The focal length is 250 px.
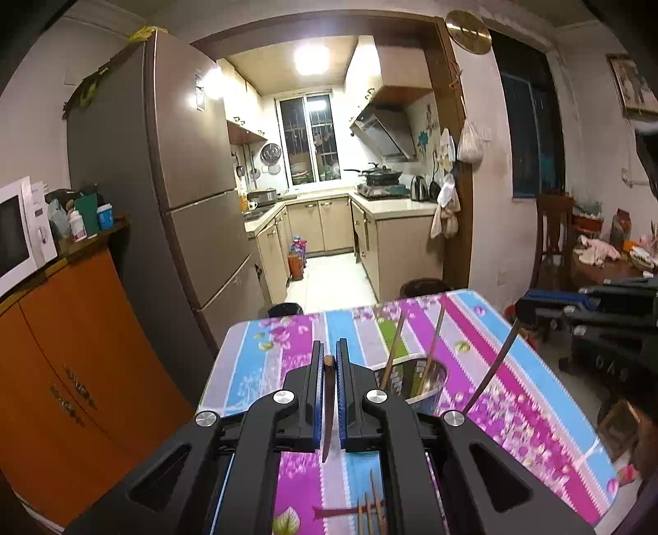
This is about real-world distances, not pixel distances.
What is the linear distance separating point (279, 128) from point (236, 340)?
3.302 metres

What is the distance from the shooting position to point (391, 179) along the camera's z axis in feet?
6.946

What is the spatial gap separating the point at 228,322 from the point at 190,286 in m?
0.263

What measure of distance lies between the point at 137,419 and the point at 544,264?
99.94 inches

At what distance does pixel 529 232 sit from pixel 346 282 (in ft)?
5.834

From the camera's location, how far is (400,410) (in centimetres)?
7.2

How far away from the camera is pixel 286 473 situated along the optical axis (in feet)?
1.050

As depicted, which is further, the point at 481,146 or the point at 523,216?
the point at 523,216

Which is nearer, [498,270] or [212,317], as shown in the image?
[212,317]

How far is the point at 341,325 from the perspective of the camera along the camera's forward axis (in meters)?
0.674

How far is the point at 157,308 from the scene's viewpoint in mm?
803

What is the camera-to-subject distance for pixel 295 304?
5.779ft

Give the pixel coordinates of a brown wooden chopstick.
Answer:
(327, 408)

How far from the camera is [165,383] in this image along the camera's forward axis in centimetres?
81.2

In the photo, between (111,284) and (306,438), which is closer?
(306,438)

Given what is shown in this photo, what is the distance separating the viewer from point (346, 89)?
2.498m

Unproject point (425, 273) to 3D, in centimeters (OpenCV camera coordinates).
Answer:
(74.0, -4.9, 183.1)

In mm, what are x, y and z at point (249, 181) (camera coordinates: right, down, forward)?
(-1077, -1348, 3152)
